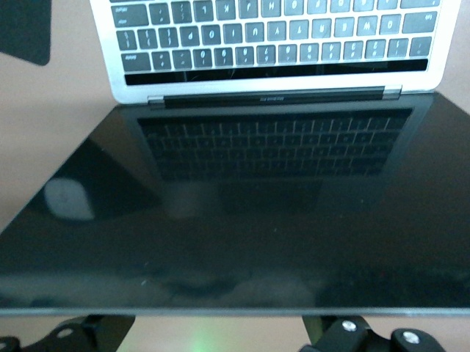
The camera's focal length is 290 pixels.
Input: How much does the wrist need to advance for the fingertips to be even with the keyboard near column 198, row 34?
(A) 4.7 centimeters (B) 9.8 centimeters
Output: B
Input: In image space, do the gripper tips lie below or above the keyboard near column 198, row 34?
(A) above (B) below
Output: B
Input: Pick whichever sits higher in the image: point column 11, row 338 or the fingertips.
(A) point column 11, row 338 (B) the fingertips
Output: B
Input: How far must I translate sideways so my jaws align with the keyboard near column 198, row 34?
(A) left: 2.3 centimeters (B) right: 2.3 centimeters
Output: A
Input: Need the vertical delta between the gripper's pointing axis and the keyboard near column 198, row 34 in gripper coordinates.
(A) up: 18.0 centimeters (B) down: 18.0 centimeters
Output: A
